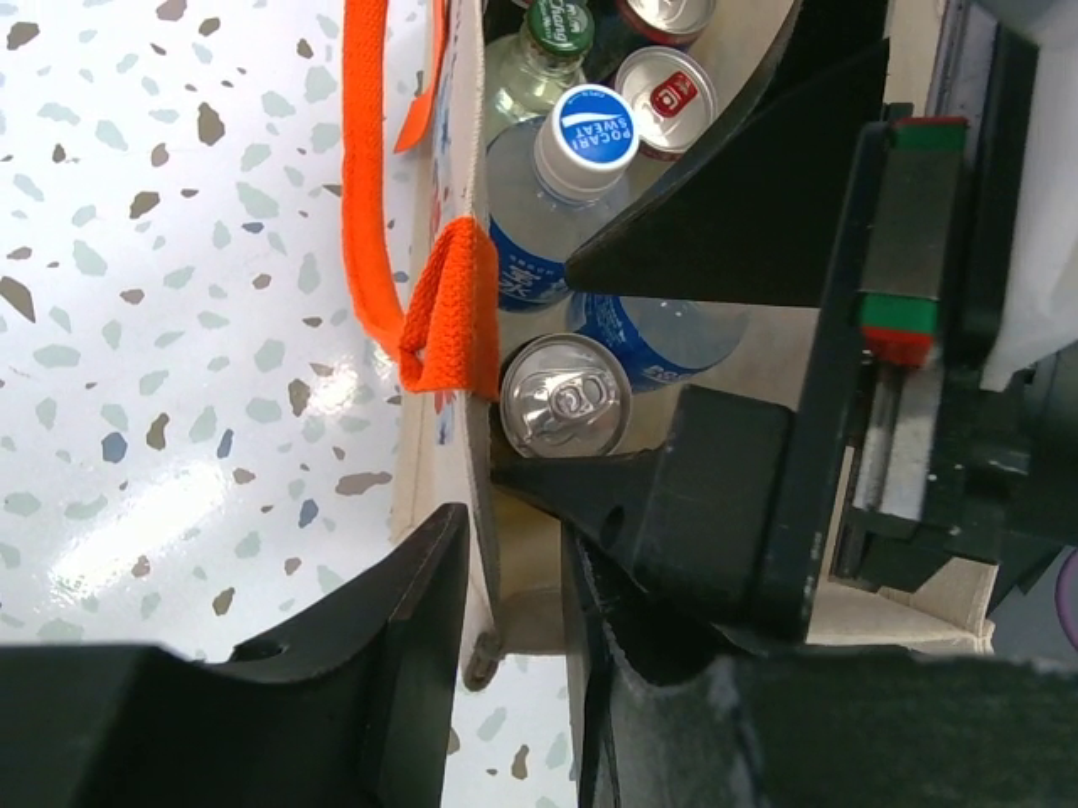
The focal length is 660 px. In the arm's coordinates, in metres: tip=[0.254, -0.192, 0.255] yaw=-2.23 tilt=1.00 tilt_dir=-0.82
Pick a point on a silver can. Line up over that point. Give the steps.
Silver can: pixel (566, 396)
Spot straight below the gripper: (430, 505)
Error right in the picture ~ 0.040 m
Error up in the picture ~ 0.043 m
Picture right, in the arm's axes = (cos(yaw), sin(yaw)) = (cos(-2.23), sin(-2.23)) = (-0.612, -0.790)
Picture up, in the arm's axes = (-sin(yaw), cos(yaw)) = (0.790, -0.612)
Move = error right * picture right + error up * picture up = 0.040 * (-0.612, -0.790) + 0.043 * (0.790, -0.612) = (0.009, -0.058) m
Goal = tip + move = (0.254, -0.192) + (0.009, -0.058) = (0.263, -0.250) m
Length of the move = sqrt(0.009**2 + (-0.058)**2) = 0.059 m
Lined up before the move (within 0.02 m)? 0.059 >= 0.02, so no
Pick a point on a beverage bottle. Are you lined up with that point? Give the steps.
Beverage bottle: pixel (664, 340)
Spot straight below the gripper: (430, 505)
Error right in the picture ~ 0.074 m
Error up in the picture ~ 0.064 m
Picture right, in the arm's axes = (cos(yaw), sin(yaw)) = (cos(-2.23), sin(-2.23)) = (-0.612, -0.790)
Picture up, in the arm's axes = (-sin(yaw), cos(yaw)) = (0.790, -0.612)
Move = error right * picture right + error up * picture up = 0.074 * (-0.612, -0.790) + 0.064 * (0.790, -0.612) = (0.005, -0.098) m
Goal = tip + move = (0.254, -0.192) + (0.005, -0.098) = (0.259, -0.290) m
Length of the move = sqrt(0.005**2 + (-0.098)**2) = 0.098 m
Lined up (within 0.02 m)? 0.098 >= 0.02, so no
